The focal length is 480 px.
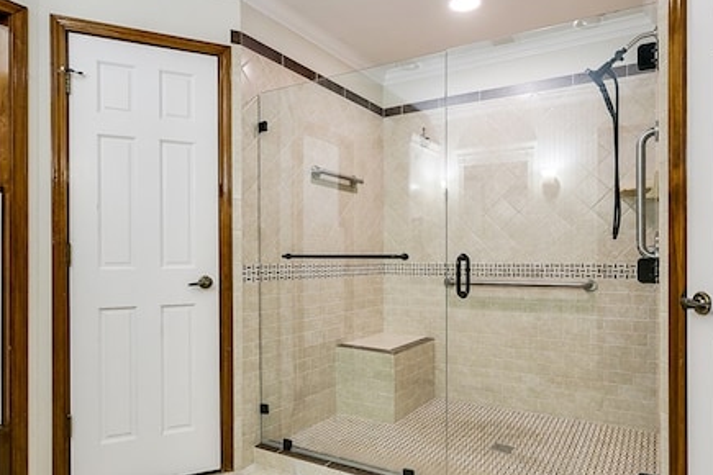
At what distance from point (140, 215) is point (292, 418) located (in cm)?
131

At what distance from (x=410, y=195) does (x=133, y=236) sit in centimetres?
155

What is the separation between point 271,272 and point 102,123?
1048 mm

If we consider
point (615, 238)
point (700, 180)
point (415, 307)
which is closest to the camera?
point (700, 180)

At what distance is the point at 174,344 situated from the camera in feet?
7.67

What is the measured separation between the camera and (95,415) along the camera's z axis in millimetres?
2184

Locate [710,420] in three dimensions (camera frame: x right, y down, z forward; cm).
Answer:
(93, 48, 117)

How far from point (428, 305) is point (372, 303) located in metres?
0.39

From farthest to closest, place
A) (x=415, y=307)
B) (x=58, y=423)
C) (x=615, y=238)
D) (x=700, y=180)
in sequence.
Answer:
1. (x=415, y=307)
2. (x=615, y=238)
3. (x=58, y=423)
4. (x=700, y=180)

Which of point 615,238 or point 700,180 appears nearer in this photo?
point 700,180

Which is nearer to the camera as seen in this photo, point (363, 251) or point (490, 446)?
point (490, 446)

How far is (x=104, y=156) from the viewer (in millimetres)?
2226

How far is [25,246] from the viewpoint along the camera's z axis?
206 centimetres

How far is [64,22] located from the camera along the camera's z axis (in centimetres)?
216

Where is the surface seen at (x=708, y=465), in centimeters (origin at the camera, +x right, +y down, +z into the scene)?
(93, 60, 117)

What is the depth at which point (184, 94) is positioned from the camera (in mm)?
2383

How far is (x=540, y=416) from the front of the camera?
275cm

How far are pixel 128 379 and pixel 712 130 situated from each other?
2.41 metres

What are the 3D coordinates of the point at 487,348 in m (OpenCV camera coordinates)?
(0.83, 0.69, 2.92)

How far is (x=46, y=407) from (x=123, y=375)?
0.30 m

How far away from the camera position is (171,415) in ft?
7.62

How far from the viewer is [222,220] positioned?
2433 millimetres
